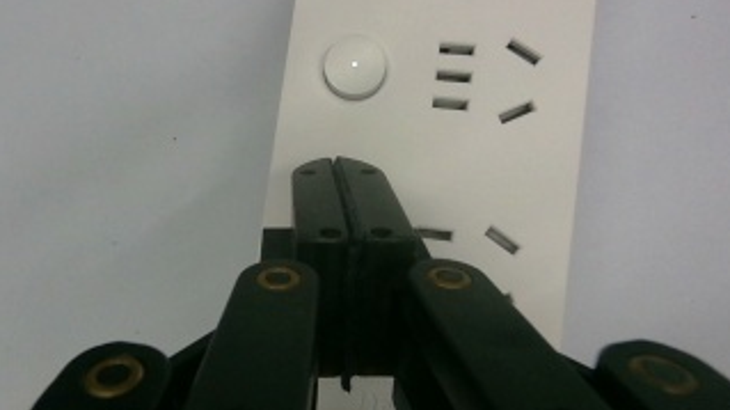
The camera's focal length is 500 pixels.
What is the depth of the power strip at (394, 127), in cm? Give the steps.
Actual span ≈ 7.0 cm
Edge pixels: (279, 116), (580, 147)
Span in pixels = √((580 - 279)² + (147 - 116)²) = 303 px
Depth = focal length · actual span / span in pixels = 500 · 7.0 / 303 = 11.6 cm
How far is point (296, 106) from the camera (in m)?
0.124
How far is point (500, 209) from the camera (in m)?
0.113
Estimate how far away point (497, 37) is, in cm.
11.6
